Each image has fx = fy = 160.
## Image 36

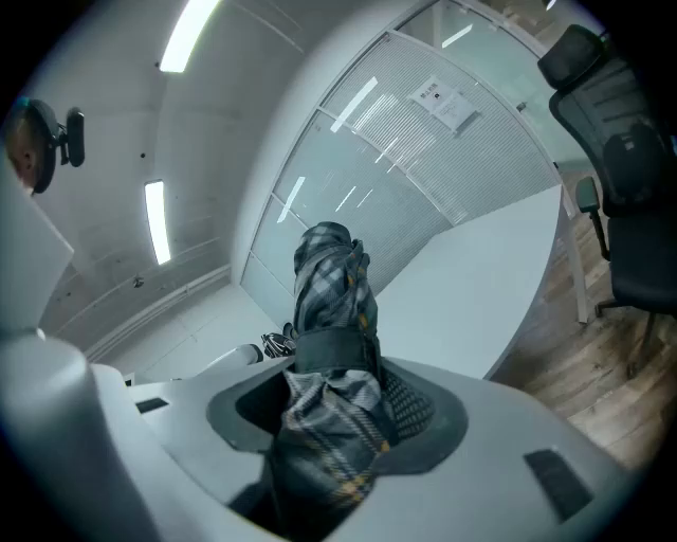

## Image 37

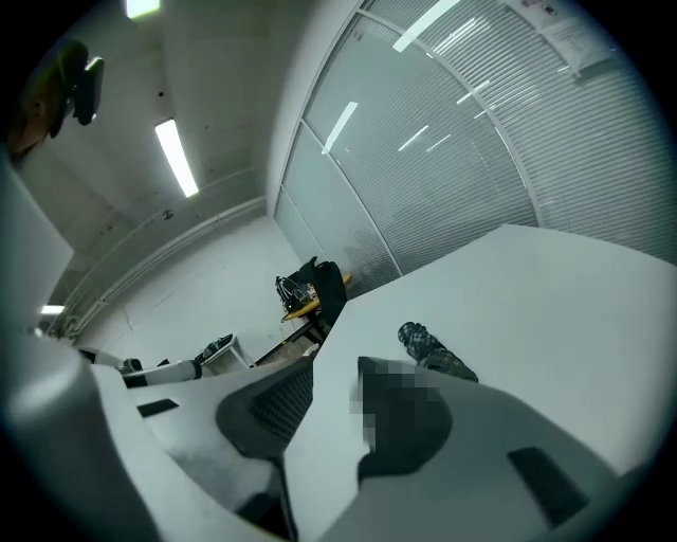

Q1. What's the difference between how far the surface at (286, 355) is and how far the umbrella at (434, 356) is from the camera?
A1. Roughly 2.09 meters.

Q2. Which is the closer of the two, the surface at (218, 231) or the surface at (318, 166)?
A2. Closer: the surface at (318, 166)

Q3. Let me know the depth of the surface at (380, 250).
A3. Somewhere near 1.40 meters.

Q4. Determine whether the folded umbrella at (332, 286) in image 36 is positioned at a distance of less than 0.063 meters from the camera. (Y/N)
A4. N

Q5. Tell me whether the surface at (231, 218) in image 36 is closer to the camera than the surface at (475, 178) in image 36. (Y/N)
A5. N

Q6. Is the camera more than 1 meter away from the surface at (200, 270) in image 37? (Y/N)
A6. Y

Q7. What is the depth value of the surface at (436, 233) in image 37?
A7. Estimated at 0.95 meters.

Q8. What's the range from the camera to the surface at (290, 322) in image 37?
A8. It's about 2.66 meters away.

